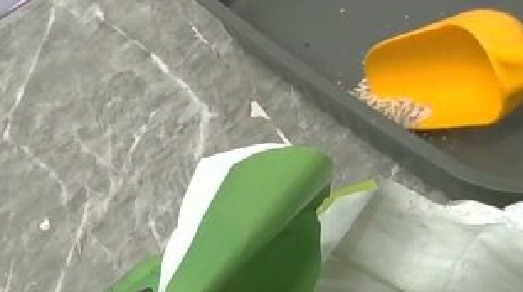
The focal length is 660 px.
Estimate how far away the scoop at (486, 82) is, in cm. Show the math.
Real size ≈ 5.8 cm
Endpoints: (463, 12), (500, 120)
Size in pixels = √((500 - 463)² + (120 - 12)²) = 114 px
Distance = focal length · real size / size in pixels = 660 · 5.8 / 114 = 33.6 cm
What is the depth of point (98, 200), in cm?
48.6
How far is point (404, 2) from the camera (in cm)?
47.6
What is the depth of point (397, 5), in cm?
47.7
